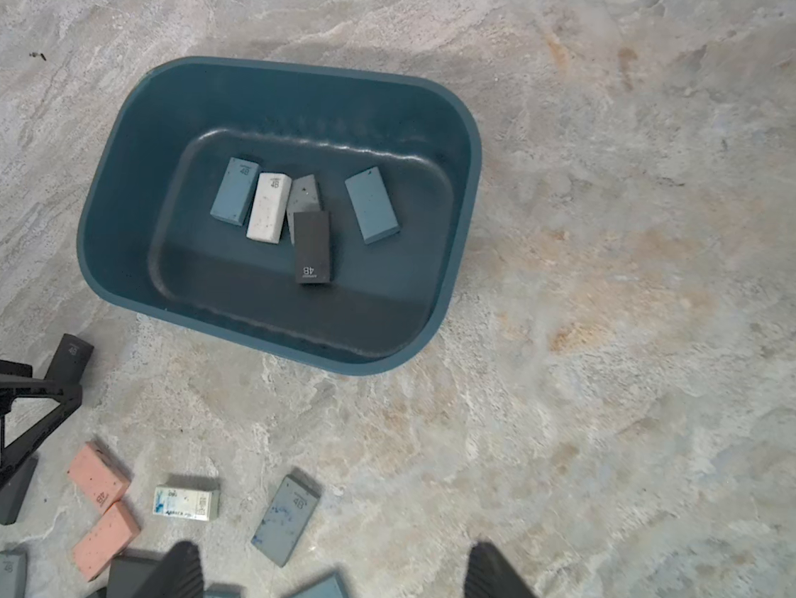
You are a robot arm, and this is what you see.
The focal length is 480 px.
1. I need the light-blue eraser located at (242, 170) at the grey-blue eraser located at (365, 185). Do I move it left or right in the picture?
right
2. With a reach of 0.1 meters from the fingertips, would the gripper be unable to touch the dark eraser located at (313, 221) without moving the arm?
yes
